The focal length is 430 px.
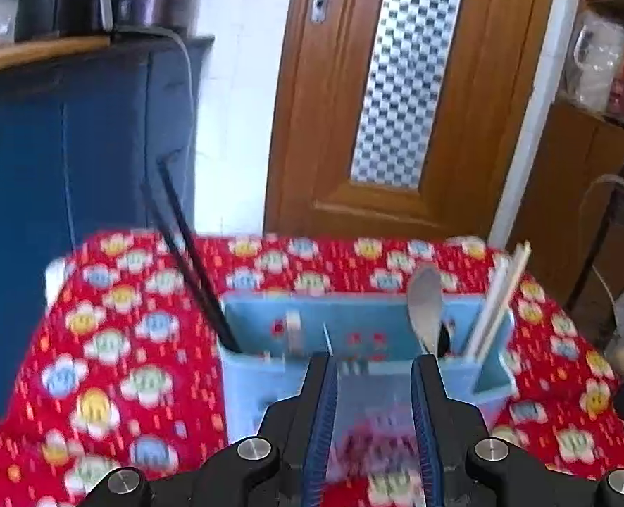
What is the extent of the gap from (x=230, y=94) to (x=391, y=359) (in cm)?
138.6

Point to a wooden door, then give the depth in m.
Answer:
[423,4], 1.232 m

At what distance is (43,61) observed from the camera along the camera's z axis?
25.02 inches

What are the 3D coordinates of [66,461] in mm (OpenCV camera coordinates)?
(-179, 143, 246)

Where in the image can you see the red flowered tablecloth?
[120,391]

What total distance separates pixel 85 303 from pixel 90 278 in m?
0.046

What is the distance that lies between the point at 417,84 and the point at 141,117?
35.07 inches

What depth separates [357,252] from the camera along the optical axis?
54.7 centimetres

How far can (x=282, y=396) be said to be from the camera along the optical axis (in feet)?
0.747

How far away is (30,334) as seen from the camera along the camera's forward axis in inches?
30.15

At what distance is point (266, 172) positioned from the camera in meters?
1.599

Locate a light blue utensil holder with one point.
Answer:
(282, 391)

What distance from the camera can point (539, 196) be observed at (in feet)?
3.992

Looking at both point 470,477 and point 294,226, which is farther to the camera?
point 294,226

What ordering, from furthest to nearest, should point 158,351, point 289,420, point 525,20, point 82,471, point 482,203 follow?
point 482,203 > point 525,20 > point 158,351 > point 82,471 > point 289,420

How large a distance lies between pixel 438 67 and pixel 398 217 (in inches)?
22.21

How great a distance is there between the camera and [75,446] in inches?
10.45

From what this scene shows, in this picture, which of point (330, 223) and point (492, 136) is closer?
point (492, 136)

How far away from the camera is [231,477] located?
0.232ft

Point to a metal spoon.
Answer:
[427, 307]

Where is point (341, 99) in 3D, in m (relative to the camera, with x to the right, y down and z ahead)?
(0.092, -0.523, 1.418)
